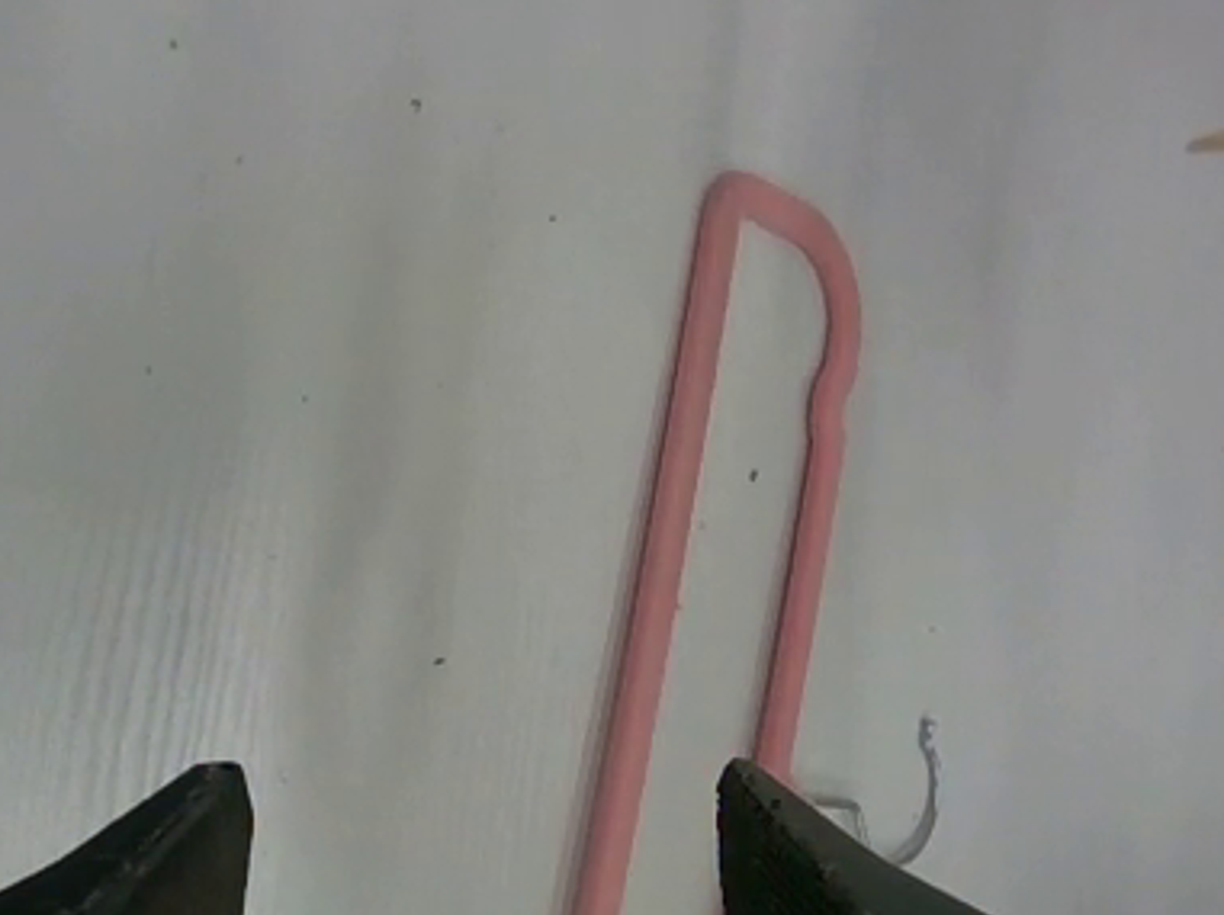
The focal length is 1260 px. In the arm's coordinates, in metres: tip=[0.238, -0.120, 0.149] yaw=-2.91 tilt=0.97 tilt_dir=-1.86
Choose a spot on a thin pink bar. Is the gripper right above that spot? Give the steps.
Thin pink bar: at (743, 197)
Spot straight below the gripper: (90, 688)
Offset right in the picture ≈ 0.184 m
Offset up in the picture ≈ 0.125 m
Picture right, in the arm's axes = (cos(yaw), sin(yaw)) = (cos(-2.91), sin(-2.91)) = (-0.973, -0.230)
Picture up, in the arm's axes = (-sin(yaw), cos(yaw)) = (0.230, -0.973)
Move = offset right · picture right + offset up · picture up = 0.184 · (-0.973, -0.230) + 0.125 · (0.230, -0.973) = (-0.150, -0.164) m
New position = tip + move = (0.238, -0.120) + (-0.150, -0.164) = (0.088, -0.284) m
Distance to move = √((-0.150)² + (-0.164)²) = 0.222 m
Lined up (within 0.02 m)? 0.222 ≥ 0.02, so no
